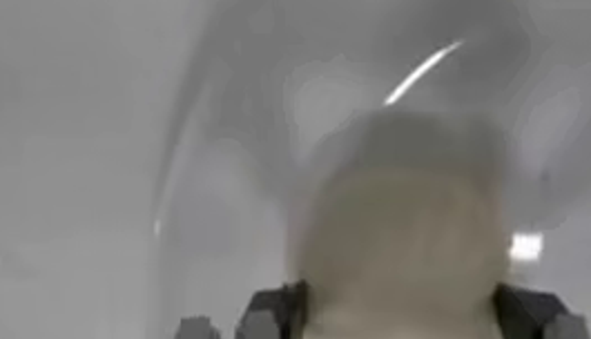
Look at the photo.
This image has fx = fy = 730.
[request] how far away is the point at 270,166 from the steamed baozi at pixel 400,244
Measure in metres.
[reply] 0.051 m
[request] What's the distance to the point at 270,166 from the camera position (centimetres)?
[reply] 24.9 cm
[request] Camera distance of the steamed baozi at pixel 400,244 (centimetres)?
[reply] 23.8 cm
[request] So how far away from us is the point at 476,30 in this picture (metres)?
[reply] 0.238 m
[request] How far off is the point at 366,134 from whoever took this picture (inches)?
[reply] 9.8 in
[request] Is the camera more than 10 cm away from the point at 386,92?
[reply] Yes
